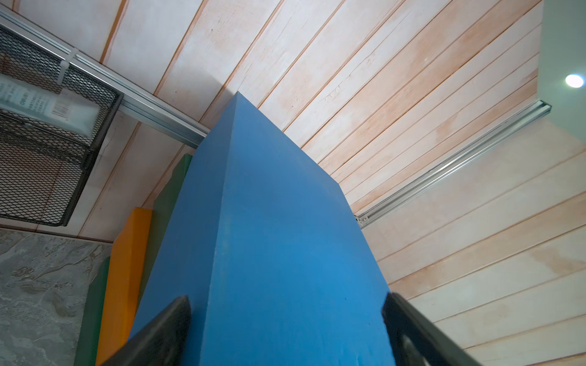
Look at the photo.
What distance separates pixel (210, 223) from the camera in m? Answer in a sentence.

Its depth is about 0.123 m.

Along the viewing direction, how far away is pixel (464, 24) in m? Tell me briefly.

About 0.368 m from the camera.

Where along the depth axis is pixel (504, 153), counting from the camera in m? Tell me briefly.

Somewhere near 0.576 m.

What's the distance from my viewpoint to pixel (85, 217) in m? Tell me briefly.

Depth: 0.429 m.

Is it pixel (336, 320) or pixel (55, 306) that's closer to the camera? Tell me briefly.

Pixel (336, 320), I think.

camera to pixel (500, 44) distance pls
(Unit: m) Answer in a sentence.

It's roughly 0.410 m from the lens.

